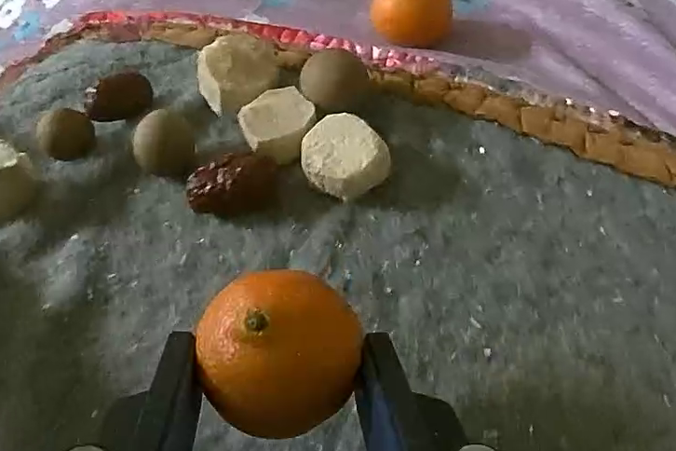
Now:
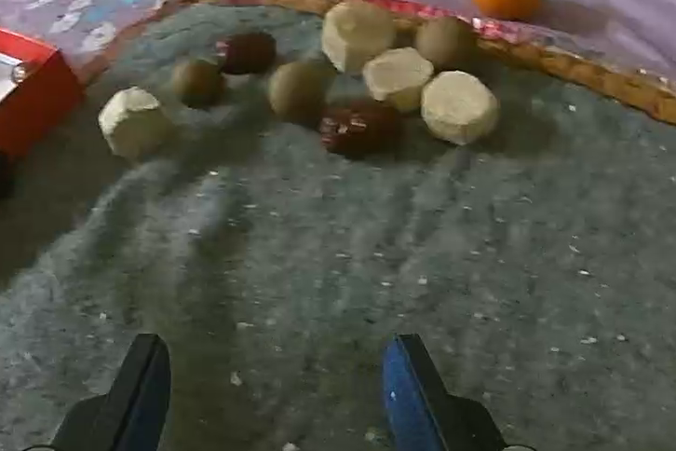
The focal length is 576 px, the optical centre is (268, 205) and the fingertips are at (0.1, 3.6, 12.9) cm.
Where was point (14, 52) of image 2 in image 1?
out of view
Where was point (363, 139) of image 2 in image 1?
[231, 196]
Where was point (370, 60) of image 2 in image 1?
[246, 103]
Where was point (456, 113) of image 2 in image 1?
[338, 164]
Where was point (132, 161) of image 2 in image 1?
out of view
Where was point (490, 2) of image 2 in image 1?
[392, 27]
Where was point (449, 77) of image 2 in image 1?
[333, 121]
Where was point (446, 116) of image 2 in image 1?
[325, 169]
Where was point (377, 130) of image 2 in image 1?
[248, 186]
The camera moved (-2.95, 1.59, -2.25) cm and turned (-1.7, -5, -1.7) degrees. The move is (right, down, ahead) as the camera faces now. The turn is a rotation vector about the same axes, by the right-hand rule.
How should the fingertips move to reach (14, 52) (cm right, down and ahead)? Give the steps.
Match in image 1: out of view, so can't triangulate
Depth by eye ≈ 29.8 cm
Right of the camera ≈ -14.6 cm
Down from the camera ≈ -8.8 cm
From the fingertips = (right, down, depth) − fingertips = (-14.6, -8.8, 29.8) − (0.1, 3.6, 12.9) = (-14.7, -12.4, 16.9) cm
Would the fingertips close on that exact spot? no
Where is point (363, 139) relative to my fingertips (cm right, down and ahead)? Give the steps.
Match in image 1: (231, 196)
Lens distortion: small
With the camera's turn undone = (231, 196) rotated by (1.7, 5, 1.7) degrees = (282, 179)
Disparity in x = 282 − 363 = -81 px
Pixels from centre = 282 − 268 = 14 px
Depth = (focal length × move right − pixels from centre × move ahead) ÷ disparity = (576 × (-2.95) − 14 × (-2.25)) ÷ (-81) = (-1699.2 − (-31.5)) ÷ (-81) = -1667.7 ÷ (-81) = 20.6 cm
Right of the camera = (x − centre x) × depth ÷ focal length = (363 − 268) × 20.6 ÷ 576 = 3.4 cm
Down from the camera = (y − centre y) × depth ÷ focal length = (139 − 205) × 20.6 ÷ 576 = -2.4 cm
From the fingertips = (right, down, depth) − fingertips = (3.4, -2.4, 20.6) − (0.1, 3.6, 12.9) = (3.3, -6.0, 7.7) cm
Would the fingertips close on that exact spot? no
